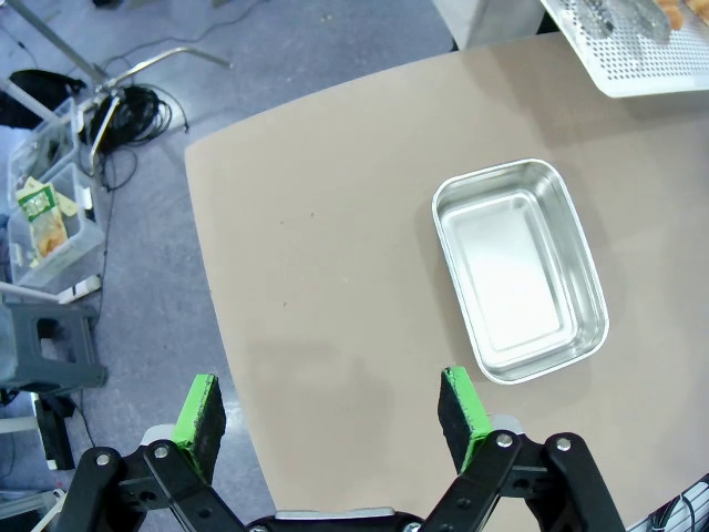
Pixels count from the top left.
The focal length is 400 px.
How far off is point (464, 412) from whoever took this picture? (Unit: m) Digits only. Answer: 0.112
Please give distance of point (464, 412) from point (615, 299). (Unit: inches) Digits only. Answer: 13.5
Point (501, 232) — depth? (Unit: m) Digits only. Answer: 0.381
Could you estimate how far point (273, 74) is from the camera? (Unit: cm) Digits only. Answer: 144.3
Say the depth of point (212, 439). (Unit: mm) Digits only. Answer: 117
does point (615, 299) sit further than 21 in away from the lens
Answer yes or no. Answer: no
